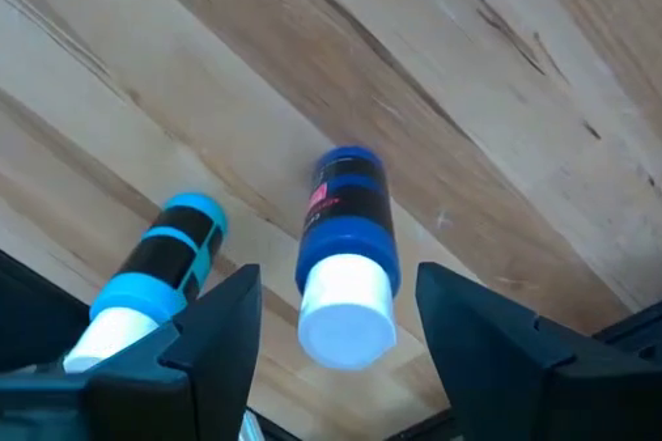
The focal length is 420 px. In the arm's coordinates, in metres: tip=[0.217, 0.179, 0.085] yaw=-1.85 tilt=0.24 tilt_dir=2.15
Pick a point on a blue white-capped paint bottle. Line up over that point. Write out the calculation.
Blue white-capped paint bottle: pixel (348, 268)
Where the gripper would land: (352, 238)
Gap right in the image ≈ -0.001 m
Gap up in the image ≈ -0.003 m
Image right, in the arm's axes = (cos(yaw), sin(yaw)) = (cos(-1.85), sin(-1.85)) = (-0.276, -0.961)
Image up, in the arm's axes = (-sin(yaw), cos(yaw)) = (0.961, -0.276)
Move = gap right × image right + gap up × image up = -0.001 × (-0.276, -0.961) + (-0.003) × (0.961, -0.276) = (-0.003, 0.002) m
New position = tip + move = (0.217, 0.179) + (-0.003, 0.002) = (0.214, 0.181) m
Length of the move = √((-0.003)² + 0.002²) = 0.004 m
Lined up to begin with (within 0.02 m)? 0.004 < 0.02, so yes
